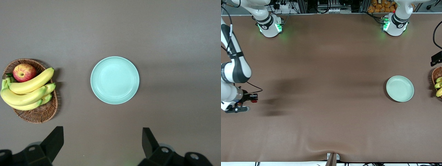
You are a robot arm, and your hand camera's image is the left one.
Straight-line range from the fingertips to the plate at (x=114, y=80): 41 centimetres.
